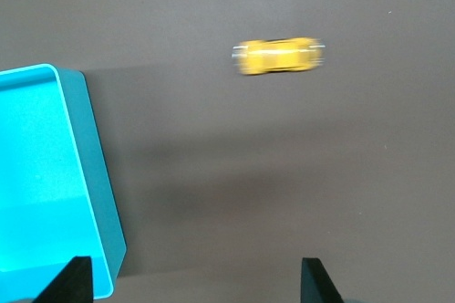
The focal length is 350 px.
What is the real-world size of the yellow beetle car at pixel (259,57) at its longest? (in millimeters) It measures roughly 130 millimeters.
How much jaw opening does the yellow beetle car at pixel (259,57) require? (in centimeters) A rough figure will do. It measures about 5 centimeters.
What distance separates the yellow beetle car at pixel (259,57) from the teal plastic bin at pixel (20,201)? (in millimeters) Approximately 441 millimeters.
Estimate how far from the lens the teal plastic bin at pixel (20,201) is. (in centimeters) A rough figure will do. The teal plastic bin at pixel (20,201) sits about 56 centimeters away.
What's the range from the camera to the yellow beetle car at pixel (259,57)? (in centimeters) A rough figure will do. 52 centimeters, roughly.
